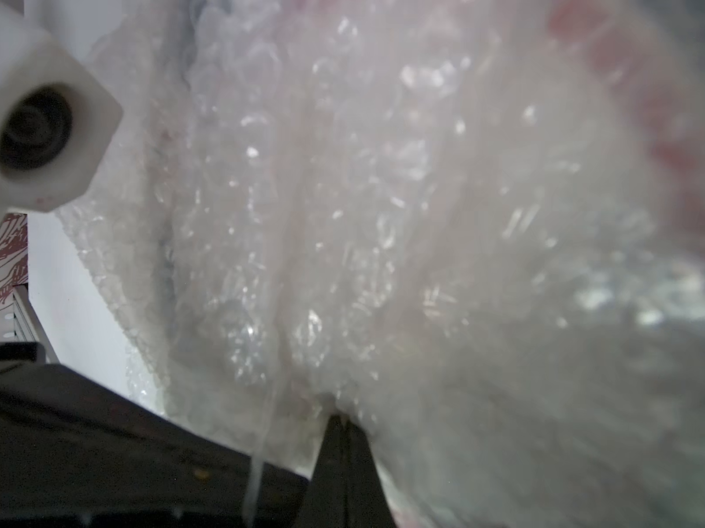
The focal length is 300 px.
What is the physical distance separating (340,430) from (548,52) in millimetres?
96

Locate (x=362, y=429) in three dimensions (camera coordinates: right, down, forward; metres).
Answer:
(0.003, 0.045, 0.087)

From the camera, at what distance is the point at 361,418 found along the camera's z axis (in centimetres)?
9.0

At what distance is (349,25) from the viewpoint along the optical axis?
0.065 metres

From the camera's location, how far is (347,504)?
0.207 ft

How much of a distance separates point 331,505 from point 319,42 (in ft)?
0.313

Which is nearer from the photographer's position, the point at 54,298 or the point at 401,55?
the point at 401,55

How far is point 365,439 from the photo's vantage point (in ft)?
0.270

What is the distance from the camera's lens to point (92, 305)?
0.693ft

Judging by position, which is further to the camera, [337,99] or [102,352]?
[102,352]

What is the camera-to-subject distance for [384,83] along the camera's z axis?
0.064 metres

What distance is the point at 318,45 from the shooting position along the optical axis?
68 mm

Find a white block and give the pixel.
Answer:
(33,133)

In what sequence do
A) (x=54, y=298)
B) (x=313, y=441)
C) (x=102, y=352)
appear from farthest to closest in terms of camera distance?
(x=54, y=298) > (x=102, y=352) > (x=313, y=441)

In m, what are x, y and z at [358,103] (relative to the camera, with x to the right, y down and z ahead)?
(0.001, -0.034, 0.066)

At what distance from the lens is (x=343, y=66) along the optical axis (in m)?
0.067
